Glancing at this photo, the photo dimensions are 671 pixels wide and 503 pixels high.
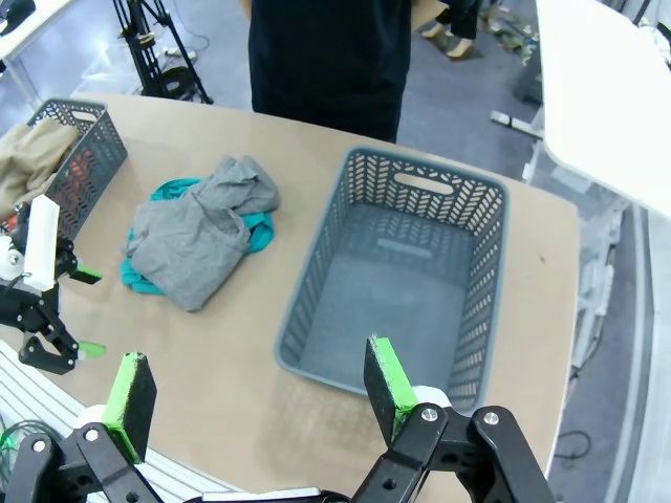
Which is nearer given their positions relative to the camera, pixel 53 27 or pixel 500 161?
pixel 500 161

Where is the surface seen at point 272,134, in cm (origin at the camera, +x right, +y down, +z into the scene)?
(-11.4, -22.4, 64.9)

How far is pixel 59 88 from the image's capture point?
204.8 centimetres

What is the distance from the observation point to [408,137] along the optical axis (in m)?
1.755

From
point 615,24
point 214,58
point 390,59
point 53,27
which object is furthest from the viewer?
point 53,27

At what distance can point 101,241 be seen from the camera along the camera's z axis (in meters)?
0.566

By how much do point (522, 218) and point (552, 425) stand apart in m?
0.327

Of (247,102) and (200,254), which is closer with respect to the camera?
(200,254)

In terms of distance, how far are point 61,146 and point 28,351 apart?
0.417 m

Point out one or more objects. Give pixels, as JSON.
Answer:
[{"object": "basket", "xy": [315, 281]}]

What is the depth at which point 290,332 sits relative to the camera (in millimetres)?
400

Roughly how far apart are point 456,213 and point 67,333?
1.694 feet

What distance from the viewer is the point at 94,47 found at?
7.359ft

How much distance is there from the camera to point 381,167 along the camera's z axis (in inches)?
19.66

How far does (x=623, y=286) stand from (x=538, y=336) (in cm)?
138.9

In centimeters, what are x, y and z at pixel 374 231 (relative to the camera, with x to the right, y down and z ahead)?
(5.7, -4.3, 56.0)

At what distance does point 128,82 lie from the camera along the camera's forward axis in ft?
6.163

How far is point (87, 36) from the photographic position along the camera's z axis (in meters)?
2.343
